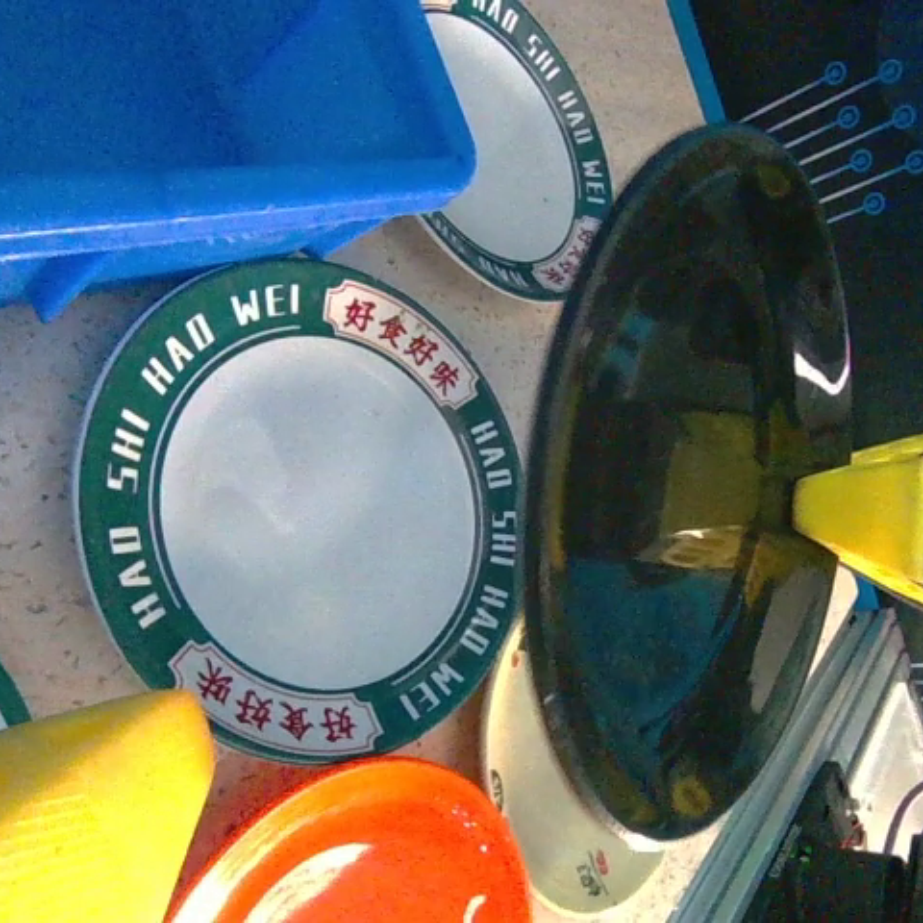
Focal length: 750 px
Does the black plate at (698, 523) come before or after the image centre in a left-to-right scan?
=> After.
If the black plate at (698, 523) were dragged vertically to the bottom of the photo, would the bottom-left quarter contain it?
=> No.
